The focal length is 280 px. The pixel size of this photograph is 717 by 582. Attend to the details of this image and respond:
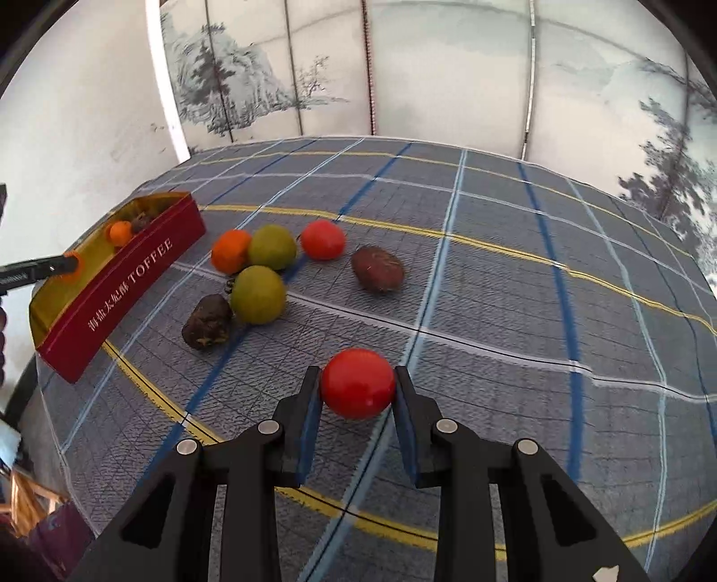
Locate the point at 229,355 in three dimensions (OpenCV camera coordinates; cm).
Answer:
(-7.9, 3.2, 15.8)

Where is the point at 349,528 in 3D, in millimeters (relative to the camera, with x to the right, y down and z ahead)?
(-3, 98, 91)

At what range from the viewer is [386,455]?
114mm

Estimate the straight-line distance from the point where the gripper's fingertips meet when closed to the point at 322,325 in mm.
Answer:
53

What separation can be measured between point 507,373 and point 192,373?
0.191m

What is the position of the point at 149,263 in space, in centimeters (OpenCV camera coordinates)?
(-20.0, -3.9, 21.0)

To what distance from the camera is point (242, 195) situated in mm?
332

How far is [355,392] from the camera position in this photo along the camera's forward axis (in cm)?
10.0

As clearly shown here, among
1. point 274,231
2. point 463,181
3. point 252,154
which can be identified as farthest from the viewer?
point 252,154

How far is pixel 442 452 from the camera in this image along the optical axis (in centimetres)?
7.0

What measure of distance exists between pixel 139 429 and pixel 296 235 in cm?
20.5

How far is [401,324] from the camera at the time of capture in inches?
6.60

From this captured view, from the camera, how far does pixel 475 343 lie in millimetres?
153

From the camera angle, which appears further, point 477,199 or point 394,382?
point 477,199

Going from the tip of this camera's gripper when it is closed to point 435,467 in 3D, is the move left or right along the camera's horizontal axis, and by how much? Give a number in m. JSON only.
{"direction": "right", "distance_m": 0.021}

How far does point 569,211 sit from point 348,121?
2.828ft

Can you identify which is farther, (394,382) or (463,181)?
(463,181)

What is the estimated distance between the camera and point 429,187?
304mm

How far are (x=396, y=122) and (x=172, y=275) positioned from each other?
2.688 feet

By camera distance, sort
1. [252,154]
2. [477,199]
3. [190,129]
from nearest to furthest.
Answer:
[477,199], [252,154], [190,129]

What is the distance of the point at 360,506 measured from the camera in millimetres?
98

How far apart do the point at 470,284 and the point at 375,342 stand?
3.36 inches

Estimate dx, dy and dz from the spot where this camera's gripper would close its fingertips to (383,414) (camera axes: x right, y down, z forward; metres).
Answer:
(0.012, 0.018, 0.000)

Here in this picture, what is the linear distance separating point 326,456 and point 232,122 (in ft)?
5.346

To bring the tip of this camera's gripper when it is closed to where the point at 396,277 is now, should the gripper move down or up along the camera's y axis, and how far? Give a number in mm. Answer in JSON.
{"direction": "up", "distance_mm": 54}

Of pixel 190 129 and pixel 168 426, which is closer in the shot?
pixel 168 426

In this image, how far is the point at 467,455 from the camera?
0.063 m
